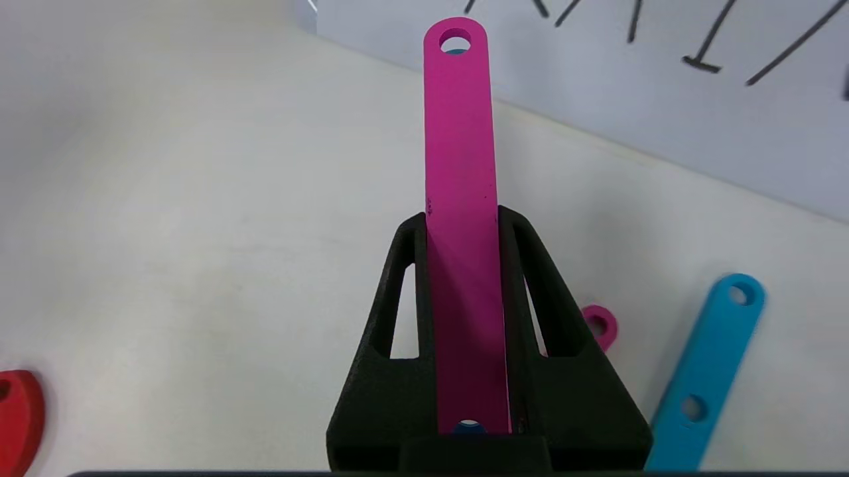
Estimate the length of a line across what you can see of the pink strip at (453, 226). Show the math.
Actual size ≈ 2.0 cm
Edges: (427, 228), (498, 224)
Size in pixels = √((498 - 427)² + (228 - 224)²) = 71 px
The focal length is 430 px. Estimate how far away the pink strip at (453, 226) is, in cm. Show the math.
Depth = focal length · actual size / size in pixels = 430 · 2.0 / 71 = 12.1 cm
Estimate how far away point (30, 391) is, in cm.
19.8
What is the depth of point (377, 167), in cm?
22.0
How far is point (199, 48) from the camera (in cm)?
26.2
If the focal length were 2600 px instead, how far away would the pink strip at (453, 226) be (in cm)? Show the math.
Depth = focal length · actual size / size in pixels = 2600 · 2.0 / 71 = 73.2 cm
